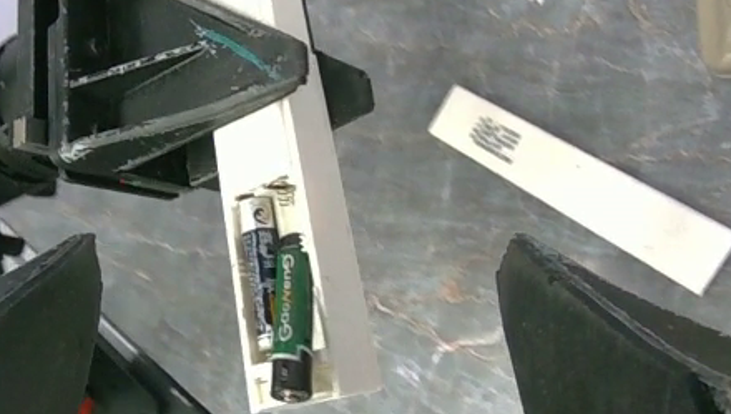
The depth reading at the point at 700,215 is 302 millimeters.
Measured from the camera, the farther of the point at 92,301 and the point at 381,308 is the point at 381,308.
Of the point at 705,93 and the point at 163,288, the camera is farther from the point at 163,288.
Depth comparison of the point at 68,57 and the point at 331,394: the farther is the point at 68,57.
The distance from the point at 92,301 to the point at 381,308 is 254 millimeters.
